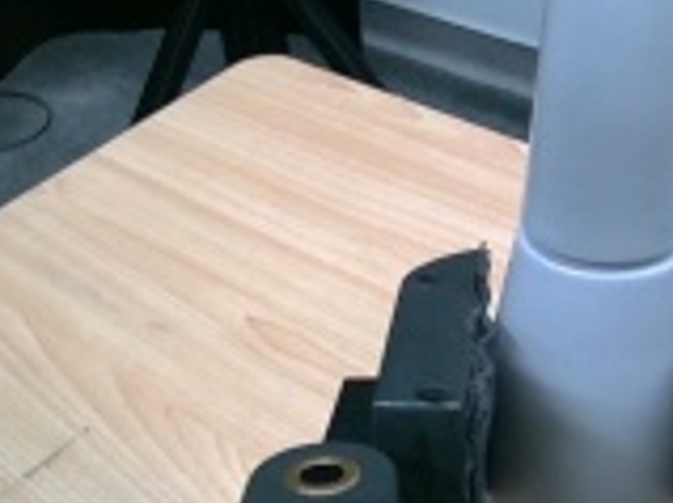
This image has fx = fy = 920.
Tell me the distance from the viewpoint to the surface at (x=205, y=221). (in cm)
47.5
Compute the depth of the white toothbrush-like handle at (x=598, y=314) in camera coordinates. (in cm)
8.4
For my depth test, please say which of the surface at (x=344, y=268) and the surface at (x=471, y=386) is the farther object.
surface at (x=344, y=268)
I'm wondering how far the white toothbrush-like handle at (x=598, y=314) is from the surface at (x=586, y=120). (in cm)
1.8
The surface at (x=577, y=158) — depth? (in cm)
8.1
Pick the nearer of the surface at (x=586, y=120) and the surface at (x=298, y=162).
surface at (x=586, y=120)
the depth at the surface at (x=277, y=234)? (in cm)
46.2
